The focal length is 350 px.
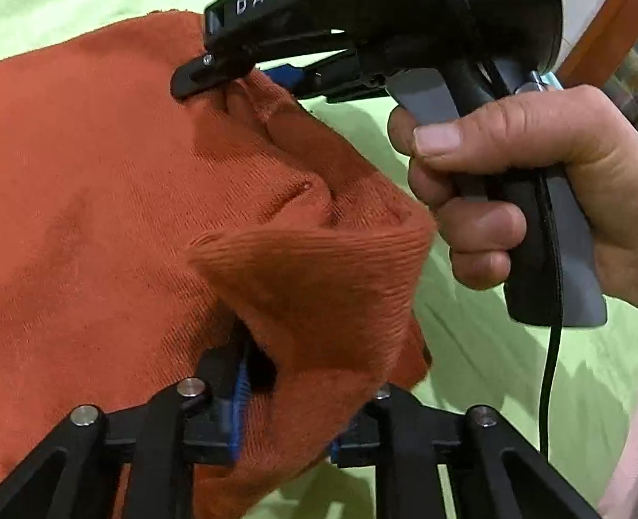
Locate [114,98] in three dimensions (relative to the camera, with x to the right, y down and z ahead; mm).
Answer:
(-109, -85, 154)

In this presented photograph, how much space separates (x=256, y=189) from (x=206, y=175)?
0.02m

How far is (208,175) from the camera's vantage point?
148 millimetres

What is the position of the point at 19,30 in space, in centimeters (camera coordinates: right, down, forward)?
(-24.5, -18.4, 16.6)

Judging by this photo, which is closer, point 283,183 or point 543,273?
point 543,273

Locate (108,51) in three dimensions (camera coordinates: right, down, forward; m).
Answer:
(-0.125, -0.123, 0.159)

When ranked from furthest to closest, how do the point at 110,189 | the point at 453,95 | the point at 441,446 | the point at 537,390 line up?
the point at 537,390 > the point at 110,189 > the point at 453,95 > the point at 441,446

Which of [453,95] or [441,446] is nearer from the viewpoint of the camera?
[441,446]

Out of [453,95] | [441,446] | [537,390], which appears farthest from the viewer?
[537,390]

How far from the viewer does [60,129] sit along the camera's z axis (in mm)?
141

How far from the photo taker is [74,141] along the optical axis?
0.466 feet

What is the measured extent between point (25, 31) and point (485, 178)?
33.9 centimetres

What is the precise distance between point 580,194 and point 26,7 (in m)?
0.40

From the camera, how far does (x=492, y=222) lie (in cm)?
10.3

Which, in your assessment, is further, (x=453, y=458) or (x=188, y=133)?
(x=188, y=133)

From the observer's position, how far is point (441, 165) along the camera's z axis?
0.331 ft

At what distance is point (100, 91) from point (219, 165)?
0.295 feet

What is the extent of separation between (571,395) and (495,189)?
233mm

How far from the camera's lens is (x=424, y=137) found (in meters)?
0.10

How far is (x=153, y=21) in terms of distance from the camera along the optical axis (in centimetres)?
15.6

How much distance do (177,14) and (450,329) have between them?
245mm

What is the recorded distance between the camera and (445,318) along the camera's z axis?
197mm

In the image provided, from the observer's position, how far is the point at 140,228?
0.446ft
